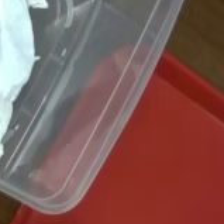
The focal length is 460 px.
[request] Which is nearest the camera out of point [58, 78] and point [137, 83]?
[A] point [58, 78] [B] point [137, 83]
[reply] [B]
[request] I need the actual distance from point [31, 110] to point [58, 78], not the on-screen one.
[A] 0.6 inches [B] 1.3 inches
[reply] [B]
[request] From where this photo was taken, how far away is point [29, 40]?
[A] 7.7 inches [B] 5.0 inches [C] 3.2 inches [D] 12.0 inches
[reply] [D]
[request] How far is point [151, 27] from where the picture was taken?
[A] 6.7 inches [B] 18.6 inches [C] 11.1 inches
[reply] [C]
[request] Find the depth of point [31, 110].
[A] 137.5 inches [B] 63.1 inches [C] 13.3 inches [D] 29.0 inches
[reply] [C]
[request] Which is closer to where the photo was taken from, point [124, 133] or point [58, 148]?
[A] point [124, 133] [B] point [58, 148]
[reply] [B]
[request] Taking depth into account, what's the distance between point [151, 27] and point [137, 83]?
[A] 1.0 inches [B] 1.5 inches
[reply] [B]
